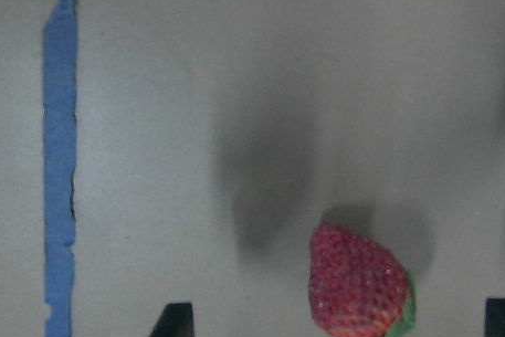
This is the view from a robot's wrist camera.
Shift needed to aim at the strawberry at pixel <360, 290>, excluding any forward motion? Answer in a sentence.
The offset is 6 mm to the right and 14 mm up.
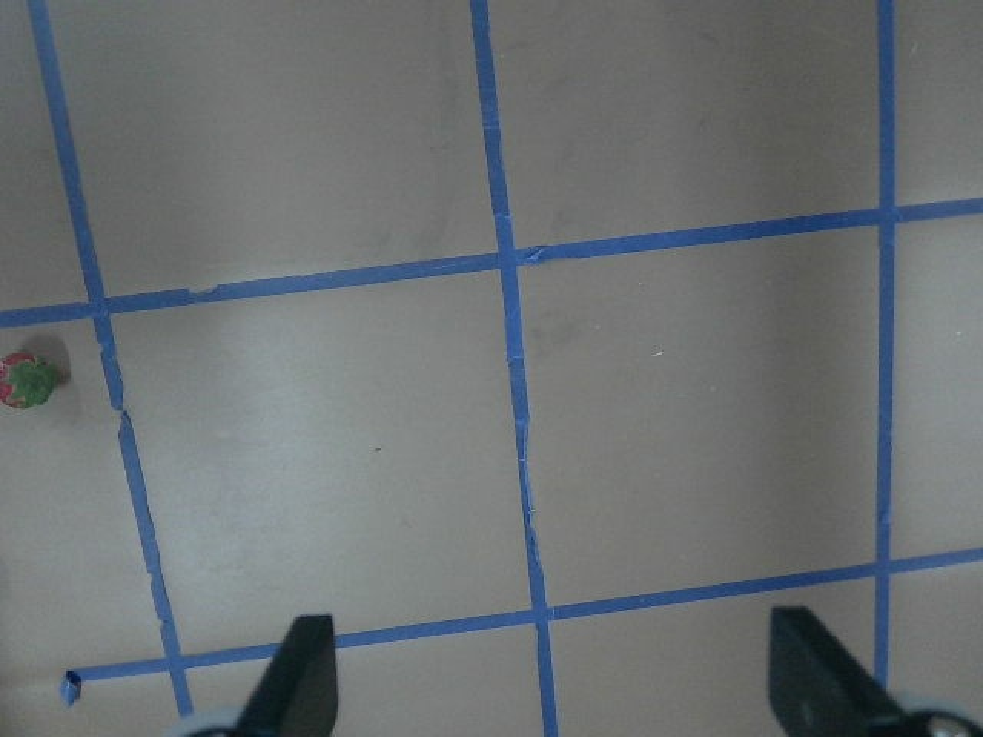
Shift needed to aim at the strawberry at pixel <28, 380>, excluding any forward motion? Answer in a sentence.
The offset is 279 mm to the left and 27 mm up.
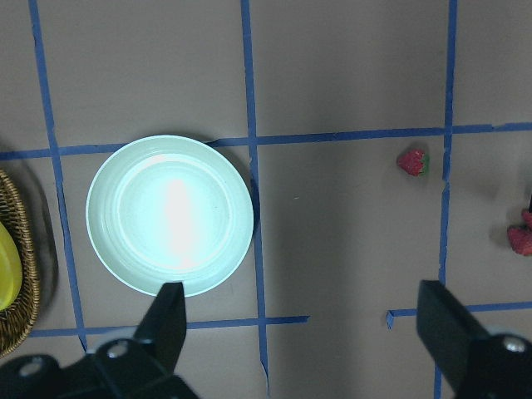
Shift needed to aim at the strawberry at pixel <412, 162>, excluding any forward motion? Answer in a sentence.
The offset is 145 mm to the right and 18 mm up.
